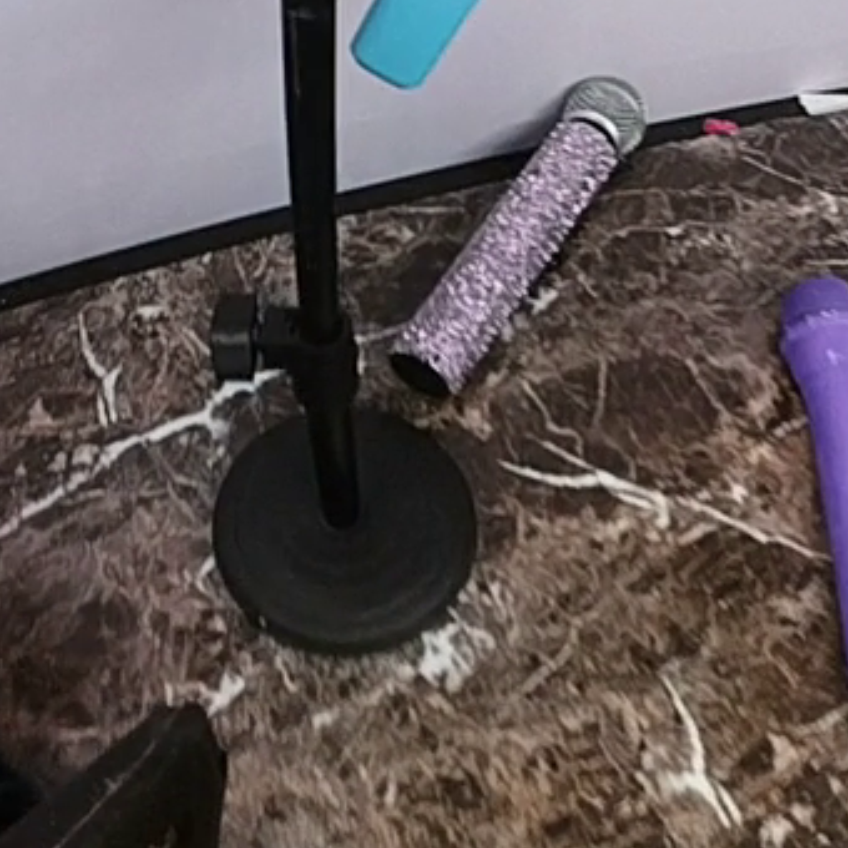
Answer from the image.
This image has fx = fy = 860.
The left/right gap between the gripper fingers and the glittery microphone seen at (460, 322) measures 0.03 meters to the left.
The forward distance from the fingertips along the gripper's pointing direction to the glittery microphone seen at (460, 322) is 0.29 meters.
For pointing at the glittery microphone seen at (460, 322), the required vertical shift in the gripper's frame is down.
